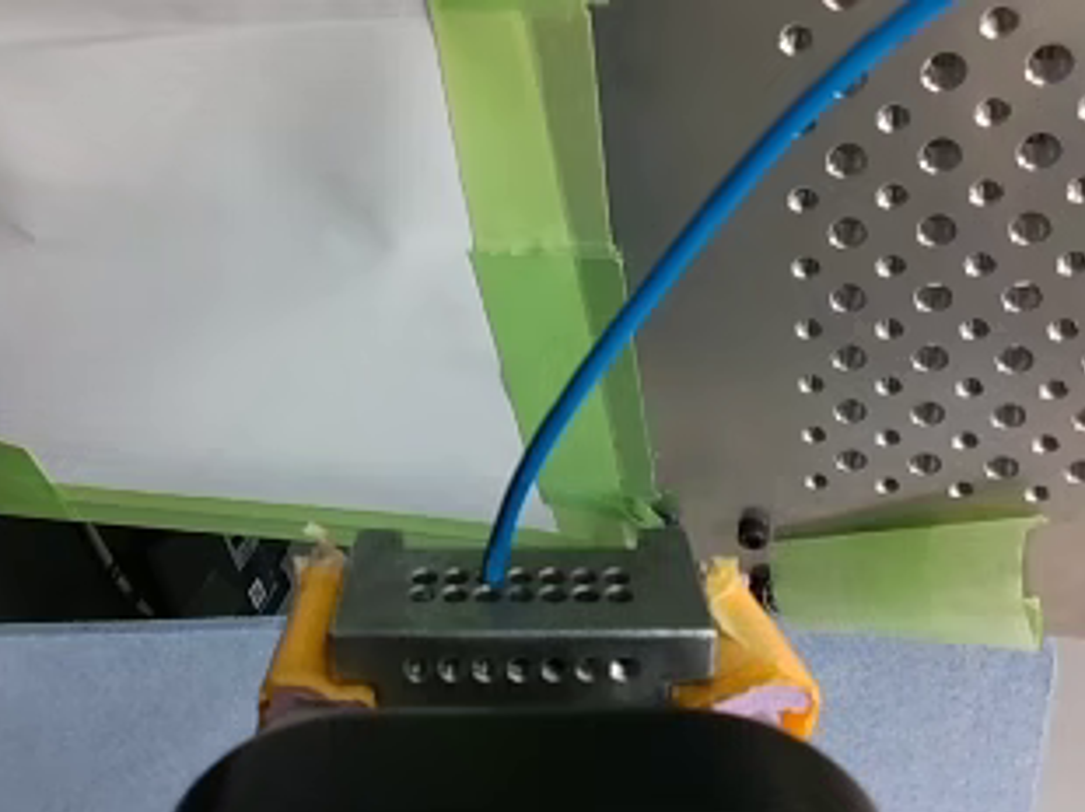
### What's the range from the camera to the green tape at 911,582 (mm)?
325 millimeters.

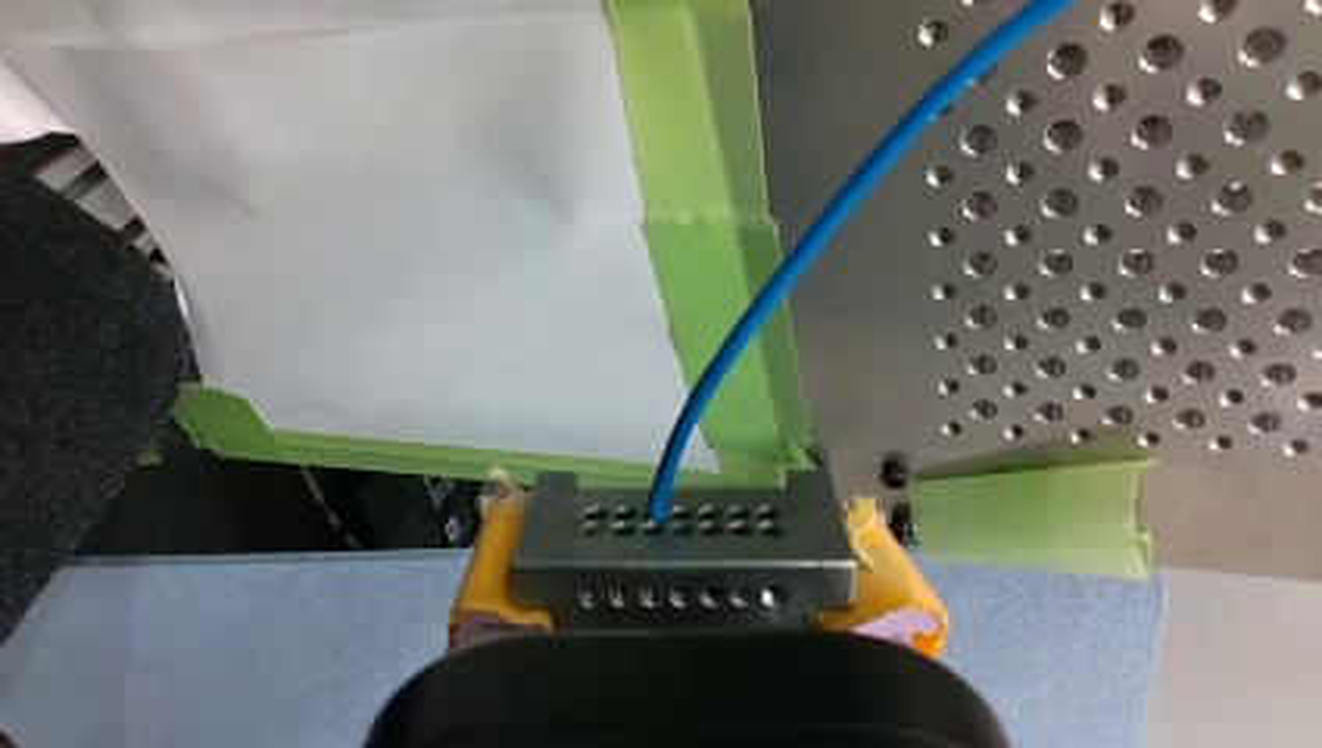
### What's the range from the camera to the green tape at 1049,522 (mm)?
322 millimeters.

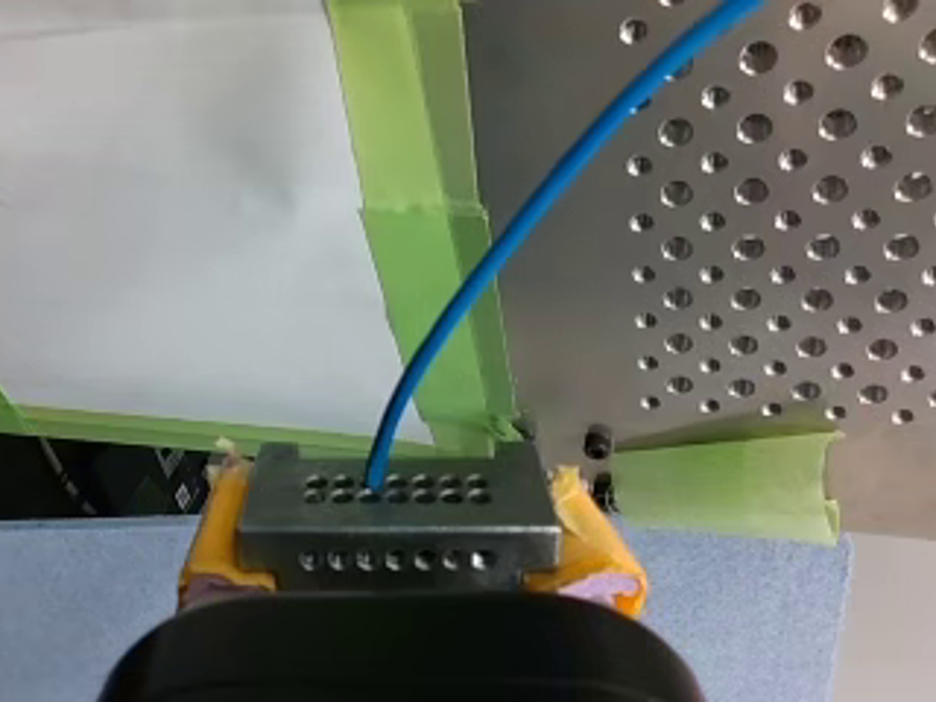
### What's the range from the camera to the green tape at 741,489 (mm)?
323 millimeters.

